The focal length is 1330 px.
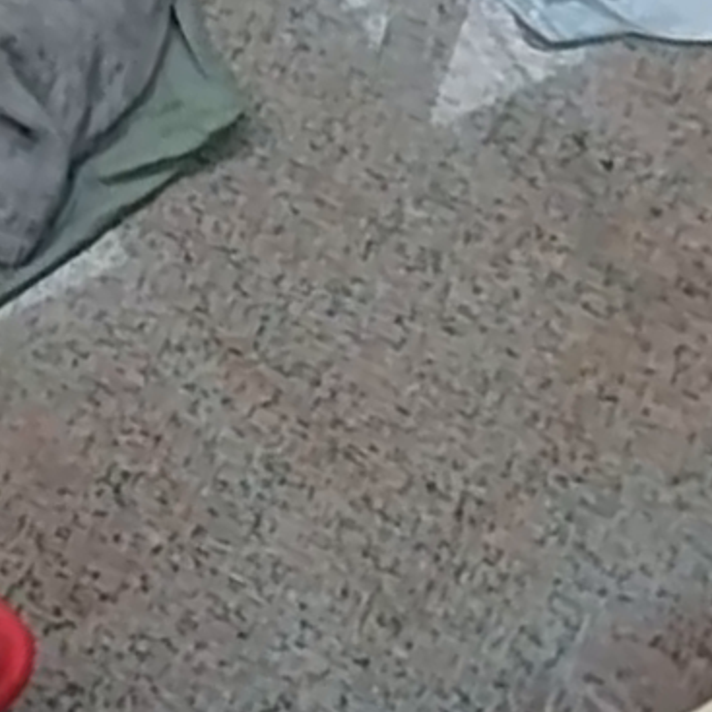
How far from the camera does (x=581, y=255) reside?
1537 millimetres

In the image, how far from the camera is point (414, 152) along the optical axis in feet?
5.125

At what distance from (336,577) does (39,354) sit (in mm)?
394

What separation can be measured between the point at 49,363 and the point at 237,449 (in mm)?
224

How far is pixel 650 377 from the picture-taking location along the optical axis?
149.7cm

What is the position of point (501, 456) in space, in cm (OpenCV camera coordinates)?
(15.0, 10.6, 144.0)

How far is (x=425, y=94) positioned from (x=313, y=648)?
662 mm

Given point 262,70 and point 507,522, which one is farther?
point 262,70

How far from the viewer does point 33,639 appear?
1301 mm

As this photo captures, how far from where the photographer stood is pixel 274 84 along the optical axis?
1.566 meters

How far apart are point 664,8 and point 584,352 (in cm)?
46.8

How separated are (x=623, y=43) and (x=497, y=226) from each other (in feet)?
0.962

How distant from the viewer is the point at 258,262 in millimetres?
1483

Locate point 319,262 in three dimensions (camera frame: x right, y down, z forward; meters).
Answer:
(-0.043, -0.104, 1.493)

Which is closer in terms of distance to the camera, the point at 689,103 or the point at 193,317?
the point at 193,317

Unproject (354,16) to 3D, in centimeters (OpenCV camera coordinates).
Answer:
(-0.5, -41.1, 162.5)

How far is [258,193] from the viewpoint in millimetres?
1511

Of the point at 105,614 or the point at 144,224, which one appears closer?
the point at 105,614

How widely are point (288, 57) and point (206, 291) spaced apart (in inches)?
12.77

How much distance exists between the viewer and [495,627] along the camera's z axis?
4.510 feet

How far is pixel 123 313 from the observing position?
4.732 ft
